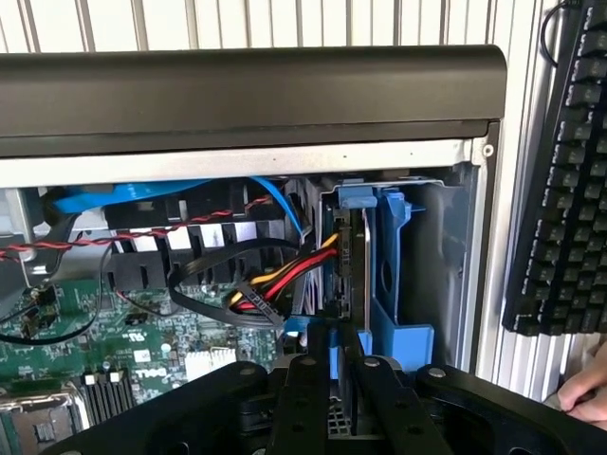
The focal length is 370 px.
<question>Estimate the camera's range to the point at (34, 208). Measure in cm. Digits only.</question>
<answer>16.1</answer>
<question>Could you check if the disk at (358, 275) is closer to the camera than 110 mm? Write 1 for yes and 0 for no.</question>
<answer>0</answer>
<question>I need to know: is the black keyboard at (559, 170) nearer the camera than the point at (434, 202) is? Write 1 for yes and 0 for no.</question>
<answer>0</answer>
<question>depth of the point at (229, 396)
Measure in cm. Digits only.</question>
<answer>9.2</answer>
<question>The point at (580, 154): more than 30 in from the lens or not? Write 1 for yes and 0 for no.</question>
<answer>0</answer>
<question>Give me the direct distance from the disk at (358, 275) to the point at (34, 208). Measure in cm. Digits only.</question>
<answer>15.0</answer>
